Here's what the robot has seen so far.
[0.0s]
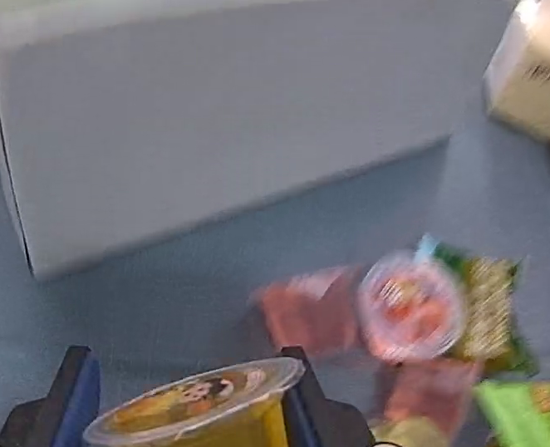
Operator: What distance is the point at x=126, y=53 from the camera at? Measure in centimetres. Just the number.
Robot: 14.8
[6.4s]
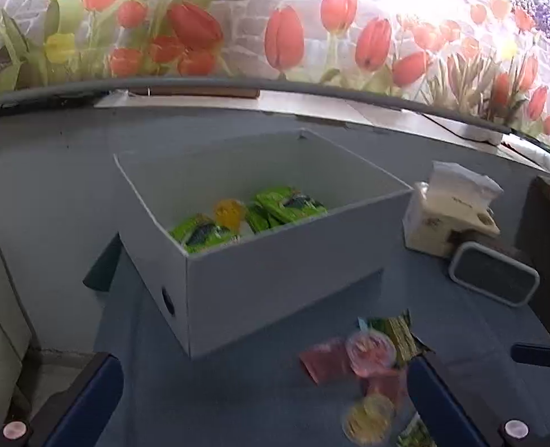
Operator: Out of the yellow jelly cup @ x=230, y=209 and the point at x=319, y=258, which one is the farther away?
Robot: yellow jelly cup @ x=230, y=209
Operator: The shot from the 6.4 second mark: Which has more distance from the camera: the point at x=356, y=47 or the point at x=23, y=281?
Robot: point at x=23, y=281
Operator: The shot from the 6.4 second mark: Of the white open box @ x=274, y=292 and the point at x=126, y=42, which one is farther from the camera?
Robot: point at x=126, y=42
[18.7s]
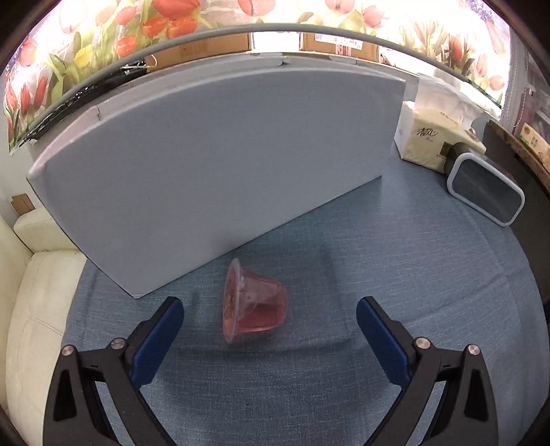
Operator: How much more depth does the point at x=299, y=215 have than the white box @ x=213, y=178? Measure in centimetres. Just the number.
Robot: 7.1
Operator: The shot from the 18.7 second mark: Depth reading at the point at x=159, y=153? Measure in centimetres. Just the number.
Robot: 8.1
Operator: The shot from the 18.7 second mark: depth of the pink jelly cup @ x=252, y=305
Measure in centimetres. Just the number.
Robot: 10.1
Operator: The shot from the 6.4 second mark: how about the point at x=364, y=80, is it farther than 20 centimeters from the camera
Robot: Yes.
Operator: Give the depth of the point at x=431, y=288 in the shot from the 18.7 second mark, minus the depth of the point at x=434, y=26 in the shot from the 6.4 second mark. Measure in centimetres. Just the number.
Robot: -35.0
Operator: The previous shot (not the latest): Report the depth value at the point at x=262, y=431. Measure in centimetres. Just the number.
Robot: 24.3
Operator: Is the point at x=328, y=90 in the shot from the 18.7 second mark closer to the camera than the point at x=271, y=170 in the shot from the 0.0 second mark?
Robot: Yes.
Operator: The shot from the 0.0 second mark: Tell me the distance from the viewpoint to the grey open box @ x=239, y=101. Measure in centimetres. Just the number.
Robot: 19.5
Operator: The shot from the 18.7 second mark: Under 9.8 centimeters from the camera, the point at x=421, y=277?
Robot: No.
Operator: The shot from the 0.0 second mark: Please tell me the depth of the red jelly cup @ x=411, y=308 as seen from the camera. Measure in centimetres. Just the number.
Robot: 20.7
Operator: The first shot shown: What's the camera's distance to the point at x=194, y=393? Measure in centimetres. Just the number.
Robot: 10.4
